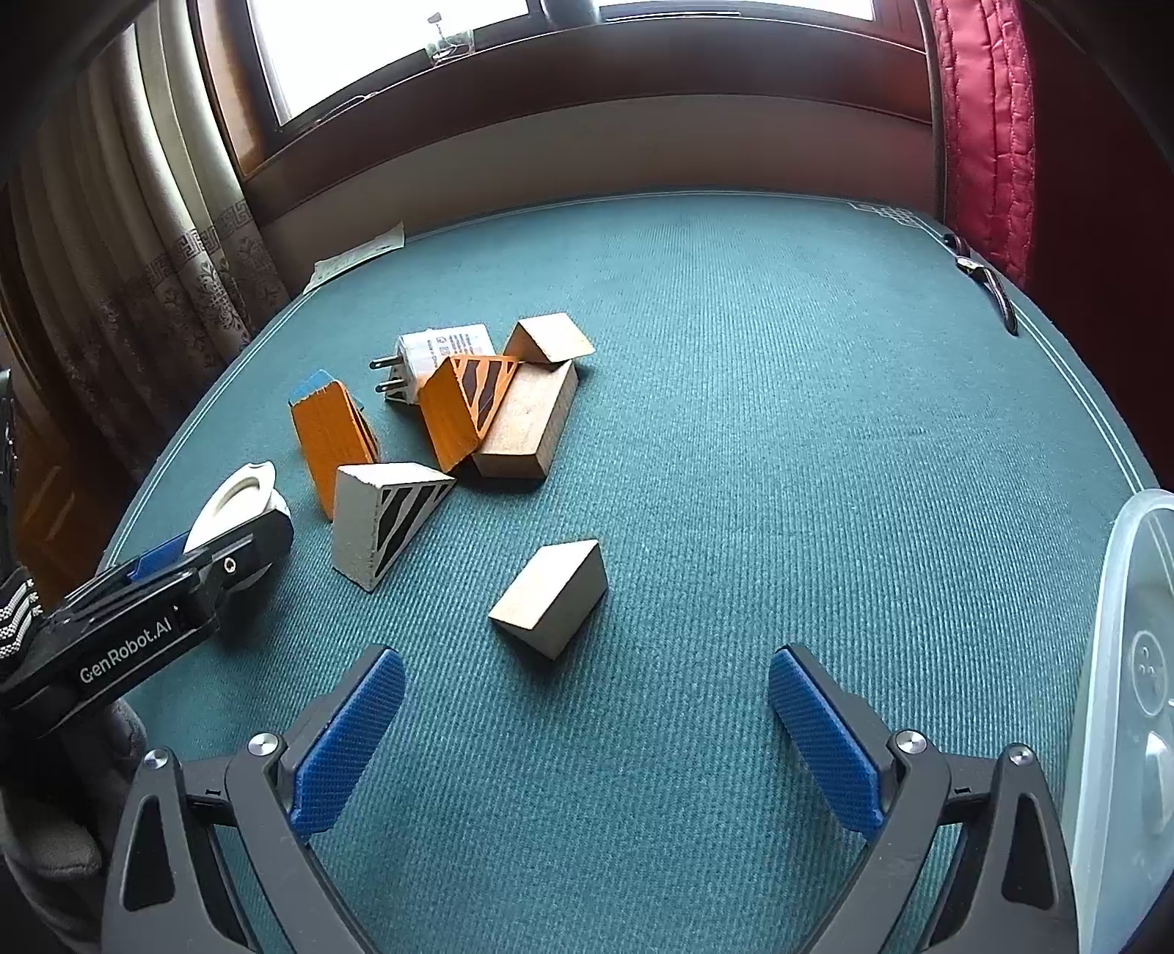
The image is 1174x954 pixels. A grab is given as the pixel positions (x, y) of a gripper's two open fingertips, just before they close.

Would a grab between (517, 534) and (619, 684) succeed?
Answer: No

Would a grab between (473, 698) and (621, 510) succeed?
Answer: Yes

